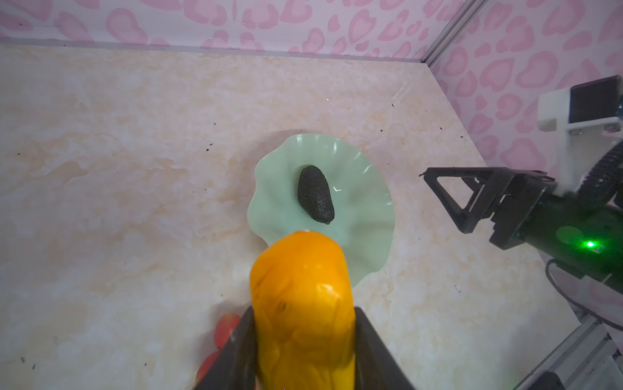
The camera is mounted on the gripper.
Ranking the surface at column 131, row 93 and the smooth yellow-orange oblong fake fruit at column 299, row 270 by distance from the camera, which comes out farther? The surface at column 131, row 93
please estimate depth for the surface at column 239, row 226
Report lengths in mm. Approximately 331 mm
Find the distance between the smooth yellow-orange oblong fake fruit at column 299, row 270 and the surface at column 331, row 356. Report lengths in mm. Approximately 29 mm
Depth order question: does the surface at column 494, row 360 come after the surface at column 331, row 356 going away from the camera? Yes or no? Yes
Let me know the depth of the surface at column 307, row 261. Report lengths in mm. Approximately 84 mm
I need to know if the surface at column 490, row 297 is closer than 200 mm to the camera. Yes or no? No
